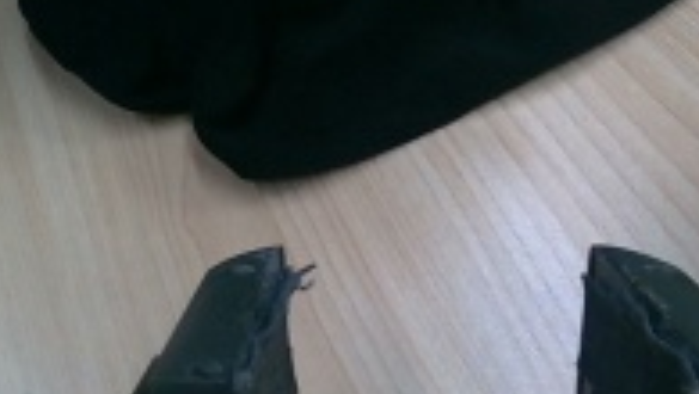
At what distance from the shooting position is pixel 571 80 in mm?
222

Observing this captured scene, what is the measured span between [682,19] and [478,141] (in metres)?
0.07

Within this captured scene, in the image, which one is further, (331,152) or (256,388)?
(331,152)

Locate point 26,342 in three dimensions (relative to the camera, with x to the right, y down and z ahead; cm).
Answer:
(-8.3, 3.7, 20.0)

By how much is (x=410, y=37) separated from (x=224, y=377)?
175 millimetres

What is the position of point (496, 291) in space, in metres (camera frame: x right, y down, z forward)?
(0.036, 0.023, 0.189)

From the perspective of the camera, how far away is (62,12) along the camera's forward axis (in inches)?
10.04

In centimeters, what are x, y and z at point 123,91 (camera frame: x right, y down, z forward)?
(-6.6, -3.1, 23.6)

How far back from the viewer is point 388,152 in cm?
21.7

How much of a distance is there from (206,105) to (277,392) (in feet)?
0.49

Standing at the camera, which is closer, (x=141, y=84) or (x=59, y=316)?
(x=59, y=316)

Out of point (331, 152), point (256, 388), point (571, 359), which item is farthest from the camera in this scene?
point (331, 152)

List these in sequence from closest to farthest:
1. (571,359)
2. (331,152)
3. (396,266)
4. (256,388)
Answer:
(256,388) < (571,359) < (396,266) < (331,152)

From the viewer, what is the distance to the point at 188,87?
234 millimetres

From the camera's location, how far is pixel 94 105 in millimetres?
242

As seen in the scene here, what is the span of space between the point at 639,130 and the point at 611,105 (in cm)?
1.1

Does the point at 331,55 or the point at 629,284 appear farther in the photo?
the point at 331,55

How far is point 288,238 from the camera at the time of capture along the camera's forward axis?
0.21 meters

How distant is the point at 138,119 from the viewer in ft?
0.78

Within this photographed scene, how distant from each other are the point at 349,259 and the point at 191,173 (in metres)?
0.06

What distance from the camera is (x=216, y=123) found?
22.5cm

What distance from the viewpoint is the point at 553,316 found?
18.3 centimetres
